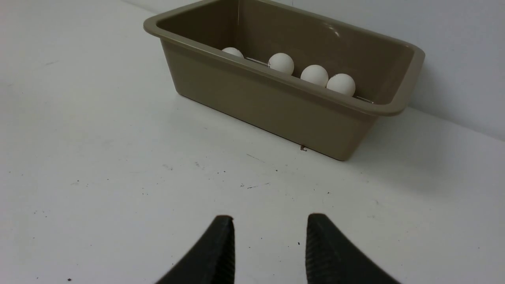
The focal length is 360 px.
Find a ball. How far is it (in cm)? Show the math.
Pixel: (341, 83)
Edges: (330, 78), (355, 88)
Apparent span = sqrt((355 - 330)^2 + (88 - 78)^2) = 27 px
Real span: about 3.6 cm
Distance = focal length * real span / apparent span = 360 * 3.6 / 27 = 48.0 cm
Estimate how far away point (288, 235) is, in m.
0.321
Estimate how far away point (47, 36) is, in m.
0.570
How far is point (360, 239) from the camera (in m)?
0.330
